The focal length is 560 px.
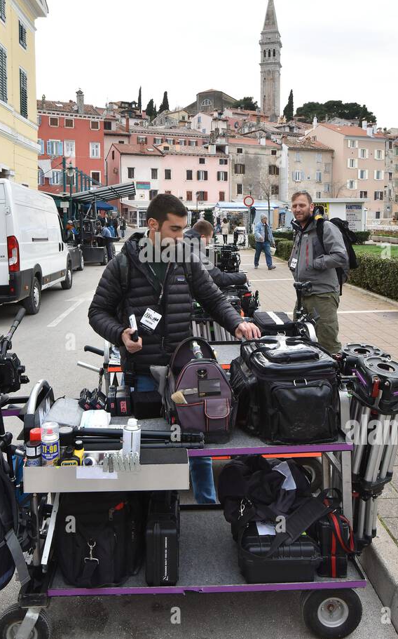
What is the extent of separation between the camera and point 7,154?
82.4 feet

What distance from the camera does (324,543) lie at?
2.96 meters

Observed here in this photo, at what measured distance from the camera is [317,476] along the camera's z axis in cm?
434

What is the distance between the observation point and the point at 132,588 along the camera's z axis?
2.78m

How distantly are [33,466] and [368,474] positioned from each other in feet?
5.61

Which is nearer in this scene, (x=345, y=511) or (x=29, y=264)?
(x=345, y=511)

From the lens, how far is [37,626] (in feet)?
9.02

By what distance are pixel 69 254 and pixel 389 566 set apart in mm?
15698

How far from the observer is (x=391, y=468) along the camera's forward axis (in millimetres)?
3047

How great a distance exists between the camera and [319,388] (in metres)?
2.81

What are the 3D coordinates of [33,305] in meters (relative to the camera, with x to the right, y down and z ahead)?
(-3.52, -0.31, 11.81)

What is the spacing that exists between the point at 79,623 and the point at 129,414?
1.10 m

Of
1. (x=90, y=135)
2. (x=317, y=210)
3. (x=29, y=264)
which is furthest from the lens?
(x=90, y=135)

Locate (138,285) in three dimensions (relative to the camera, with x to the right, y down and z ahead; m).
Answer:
(-0.38, -0.21, 3.45)

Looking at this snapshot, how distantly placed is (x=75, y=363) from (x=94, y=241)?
18217 mm

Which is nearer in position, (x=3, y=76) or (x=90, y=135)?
(x=3, y=76)

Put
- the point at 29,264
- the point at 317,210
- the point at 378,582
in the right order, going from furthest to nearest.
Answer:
the point at 29,264
the point at 317,210
the point at 378,582

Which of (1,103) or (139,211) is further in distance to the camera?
(139,211)

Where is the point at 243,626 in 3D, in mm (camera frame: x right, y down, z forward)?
(228, 1592, 3036)

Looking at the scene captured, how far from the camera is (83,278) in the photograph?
19.2 m

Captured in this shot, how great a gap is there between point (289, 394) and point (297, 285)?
3.08 m

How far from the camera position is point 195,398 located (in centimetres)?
285

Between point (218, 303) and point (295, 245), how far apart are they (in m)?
2.70
